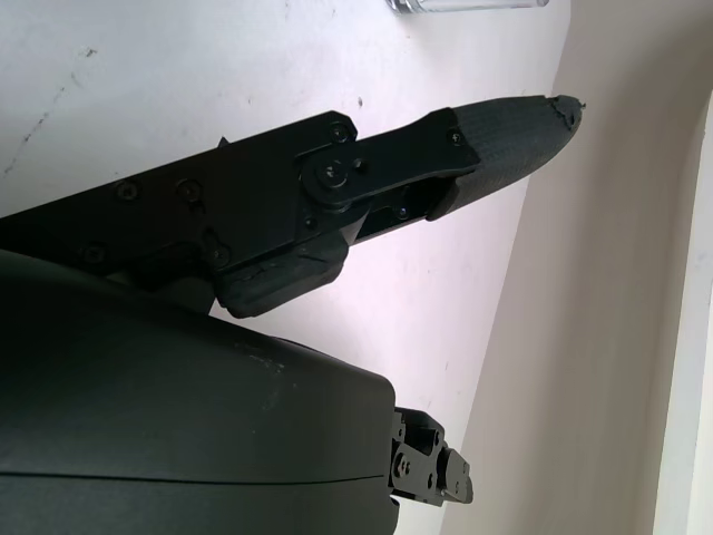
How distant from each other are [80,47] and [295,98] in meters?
0.09

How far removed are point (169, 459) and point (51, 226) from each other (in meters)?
0.04

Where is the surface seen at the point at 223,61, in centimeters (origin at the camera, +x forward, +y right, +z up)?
(16.1, -5.3, 7.7)

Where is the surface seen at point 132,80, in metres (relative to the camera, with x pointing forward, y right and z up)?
(0.134, -0.072, 0.058)

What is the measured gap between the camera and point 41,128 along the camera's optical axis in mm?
115

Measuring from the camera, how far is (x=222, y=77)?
0.16 meters

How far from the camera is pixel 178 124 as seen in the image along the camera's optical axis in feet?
0.49

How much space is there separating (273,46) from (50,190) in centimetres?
10.5

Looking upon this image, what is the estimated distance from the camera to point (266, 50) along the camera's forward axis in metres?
0.18

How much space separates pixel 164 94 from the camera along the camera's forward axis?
0.471 ft

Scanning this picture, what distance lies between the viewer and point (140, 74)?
0.14 metres

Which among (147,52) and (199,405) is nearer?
(199,405)

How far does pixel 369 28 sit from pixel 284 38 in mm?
71

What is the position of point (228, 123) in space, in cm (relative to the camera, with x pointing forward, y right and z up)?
(16.7, -5.2, 5.6)

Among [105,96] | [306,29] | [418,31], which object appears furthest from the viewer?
[418,31]

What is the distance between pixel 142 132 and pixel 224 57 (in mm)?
45

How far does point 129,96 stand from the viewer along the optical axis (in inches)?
5.29

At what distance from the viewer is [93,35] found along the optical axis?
0.402ft

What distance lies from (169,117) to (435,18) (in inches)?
8.97

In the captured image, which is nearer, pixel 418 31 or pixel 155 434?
pixel 155 434

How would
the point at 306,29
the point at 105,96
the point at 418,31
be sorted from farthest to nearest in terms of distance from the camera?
the point at 418,31 → the point at 306,29 → the point at 105,96

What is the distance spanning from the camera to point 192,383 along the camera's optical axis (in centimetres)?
6.3

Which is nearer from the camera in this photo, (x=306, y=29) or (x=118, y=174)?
(x=118, y=174)
